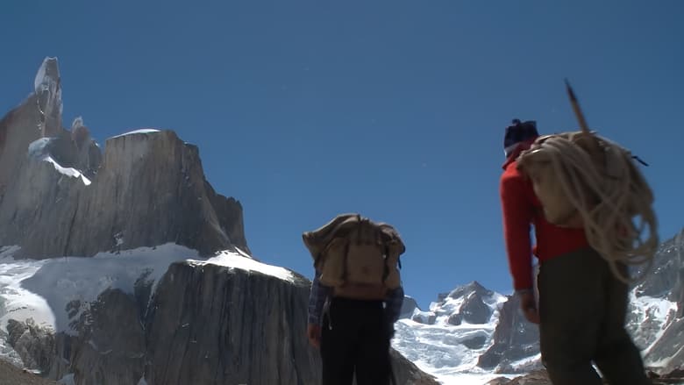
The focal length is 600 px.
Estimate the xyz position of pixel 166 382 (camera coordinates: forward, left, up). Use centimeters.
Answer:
(4725, 1380, -1494)

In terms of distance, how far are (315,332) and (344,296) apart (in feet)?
1.26

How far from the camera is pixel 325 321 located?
4223 mm

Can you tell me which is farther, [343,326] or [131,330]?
[131,330]

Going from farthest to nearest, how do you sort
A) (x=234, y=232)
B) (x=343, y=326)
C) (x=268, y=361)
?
(x=234, y=232) → (x=268, y=361) → (x=343, y=326)

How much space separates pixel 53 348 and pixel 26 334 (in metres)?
2.19

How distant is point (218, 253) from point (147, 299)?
995 cm

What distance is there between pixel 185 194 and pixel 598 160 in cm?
6416

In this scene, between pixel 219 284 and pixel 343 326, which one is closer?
pixel 343 326

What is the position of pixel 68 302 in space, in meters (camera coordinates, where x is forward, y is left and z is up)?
(51.47, 23.36, -9.37)

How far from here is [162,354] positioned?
48.4 metres

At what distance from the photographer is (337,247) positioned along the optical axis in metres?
4.36

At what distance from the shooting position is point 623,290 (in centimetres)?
272

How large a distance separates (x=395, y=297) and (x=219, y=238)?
61.6 m

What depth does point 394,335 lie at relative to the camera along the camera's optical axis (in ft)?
14.6

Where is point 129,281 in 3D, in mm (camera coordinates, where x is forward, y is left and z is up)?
(55531, 19621, -8172)

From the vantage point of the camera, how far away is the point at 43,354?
45.1m

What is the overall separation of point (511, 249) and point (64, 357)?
50.1 metres

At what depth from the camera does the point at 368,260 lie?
14.0 feet

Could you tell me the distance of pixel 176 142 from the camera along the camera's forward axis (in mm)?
65875

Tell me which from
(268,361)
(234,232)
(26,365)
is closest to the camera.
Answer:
(26,365)

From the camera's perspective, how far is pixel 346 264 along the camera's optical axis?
13.9ft
